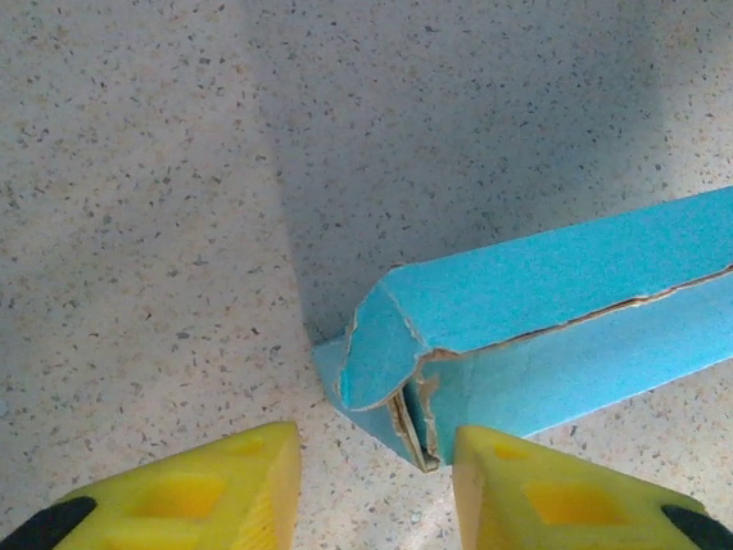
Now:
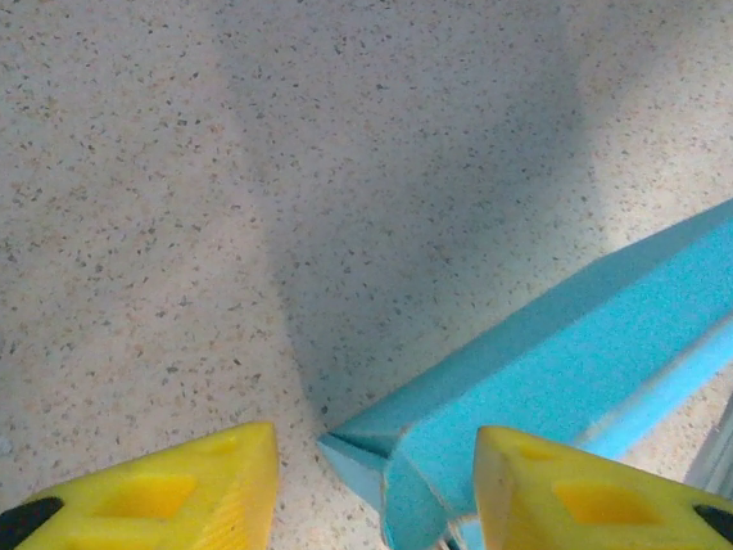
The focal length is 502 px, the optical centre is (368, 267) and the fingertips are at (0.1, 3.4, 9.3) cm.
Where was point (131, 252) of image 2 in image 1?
[143, 203]
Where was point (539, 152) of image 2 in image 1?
[609, 111]
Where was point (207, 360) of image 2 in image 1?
[222, 327]
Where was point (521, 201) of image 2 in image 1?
[585, 166]
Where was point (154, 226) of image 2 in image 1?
[170, 176]
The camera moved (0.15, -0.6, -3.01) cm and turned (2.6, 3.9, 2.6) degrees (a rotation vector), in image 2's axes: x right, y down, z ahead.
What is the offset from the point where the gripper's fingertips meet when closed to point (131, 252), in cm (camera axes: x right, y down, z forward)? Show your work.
In image 1: (143, 203)
Lens distortion: small
Without the rotation = (143, 203) rotated by (-2.6, -3.9, -2.6) degrees = (99, 236)
Disparity in x = 99 - 131 = -32 px
Pixels from centre = 99 - 368 = -269 px
Depth = (focal length * move right - pixels from centre * move ahead) / disparity = (502 * 0.15 - (-269) * (-3.01)) / (-32) = (75.3 - 809.69) / (-32) = -734.39 / (-32) = 22.9 cm
Right of the camera = (x - centre x) * depth / focal length = (131 - 368) * 22.9 / 502 = -10.8 cm
Down from the camera = (y - centre y) * depth / focal length = (252 - 267) * 22.9 / 502 = -0.7 cm
Offset = (right, down, depth) - fingertips = (-10.8, -0.7, 22.9) - (0.1, 3.4, 9.3) = (-10.9, -4.1, 13.6) cm
Between the fingers? no
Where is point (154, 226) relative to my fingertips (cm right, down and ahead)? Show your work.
In image 1: (170, 176)
Lens distortion: small
Without the rotation = (170, 176) rotated by (-2.6, -3.9, -2.6) degrees = (127, 207)
Disparity in x = 127 - 154 = -27 px
Pixels from centre = 127 - 368 = -241 px
Depth = (focal length * move right - pixels from centre * move ahead) / disparity = (502 * 0.15 - (-241) * (-3.01)) / (-27) = (75.3 - 725.41) / (-27) = -650.11 / (-27) = 24.1 cm
Right of the camera = (x - centre x) * depth / focal length = (154 - 368) * 24.1 / 502 = -10.3 cm
Down from the camera = (y - centre y) * depth / focal length = (226 - 267) * 24.1 / 502 = -2.0 cm
Offset = (right, down, depth) - fingertips = (-10.3, -2.0, 24.1) - (0.1, 3.4, 9.3) = (-10.4, -5.4, 14.8) cm
Between the fingers? no
